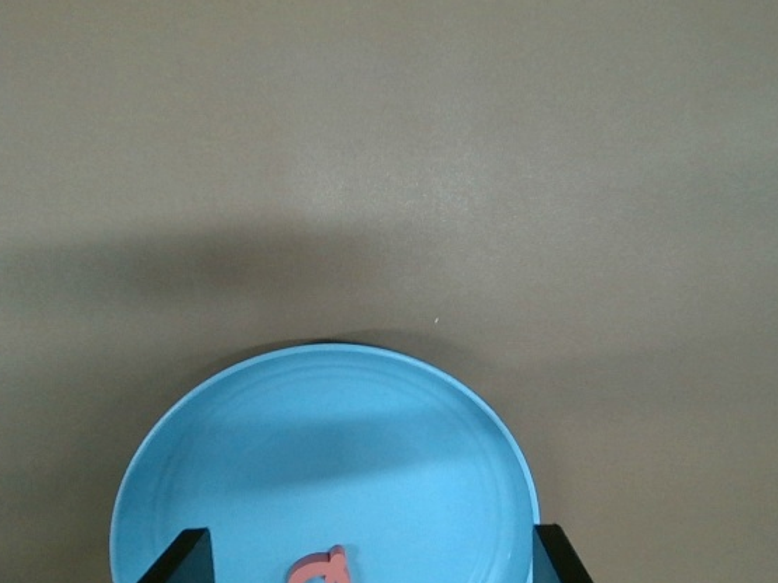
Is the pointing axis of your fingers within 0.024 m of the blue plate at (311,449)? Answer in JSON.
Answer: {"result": false}
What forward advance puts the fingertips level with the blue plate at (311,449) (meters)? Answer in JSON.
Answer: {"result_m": 0.097}
